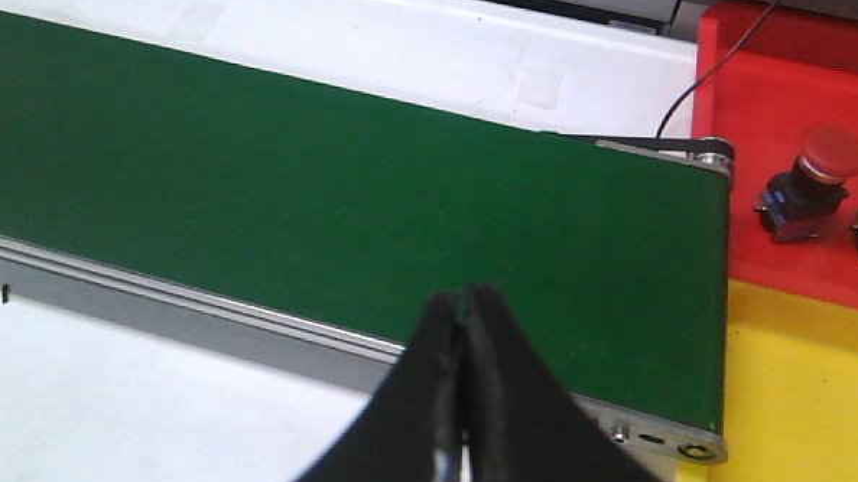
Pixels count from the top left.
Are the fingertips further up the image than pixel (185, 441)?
Yes.
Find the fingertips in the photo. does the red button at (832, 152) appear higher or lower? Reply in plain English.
The red button at (832, 152) is higher in the photo.
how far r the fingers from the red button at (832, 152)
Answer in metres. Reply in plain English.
Looks like 0.352 meters.
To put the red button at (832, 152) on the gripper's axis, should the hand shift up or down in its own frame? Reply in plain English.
The gripper should go down.
